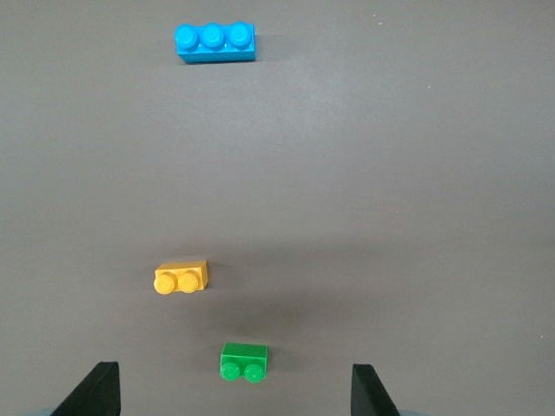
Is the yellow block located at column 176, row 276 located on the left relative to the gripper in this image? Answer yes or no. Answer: Yes.
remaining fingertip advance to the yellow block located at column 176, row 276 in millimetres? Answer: Approximately 355 mm.
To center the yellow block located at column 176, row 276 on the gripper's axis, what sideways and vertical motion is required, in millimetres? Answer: Left by 104 mm, down by 38 mm.
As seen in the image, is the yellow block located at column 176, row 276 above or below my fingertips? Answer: Above.
